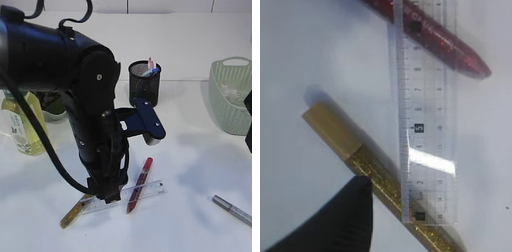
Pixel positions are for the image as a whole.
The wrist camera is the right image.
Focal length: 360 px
Is the ruler at 425,80 at a distance of less than 0.04 m from the tips of the gripper fingers? (Y/N)
N

Say whether the gold glue pen at 385,183 is less than 0.041 m from the pincer tips. (Y/N)
N

